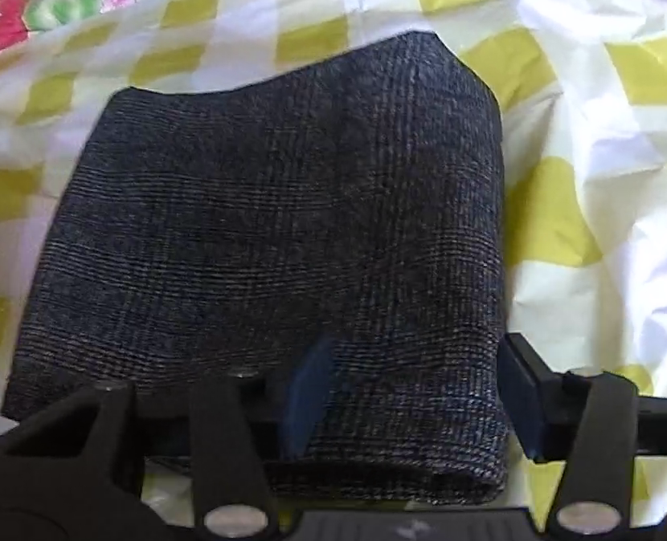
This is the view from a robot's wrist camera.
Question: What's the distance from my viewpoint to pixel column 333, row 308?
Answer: 0.221 meters.

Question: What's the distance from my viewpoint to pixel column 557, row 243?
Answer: 0.240 meters.

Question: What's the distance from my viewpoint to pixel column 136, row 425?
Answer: 0.085 meters.

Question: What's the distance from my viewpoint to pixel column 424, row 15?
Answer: 0.390 meters.

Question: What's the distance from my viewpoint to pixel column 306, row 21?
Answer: 0.432 meters.

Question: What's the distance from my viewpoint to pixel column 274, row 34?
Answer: 0.428 meters.

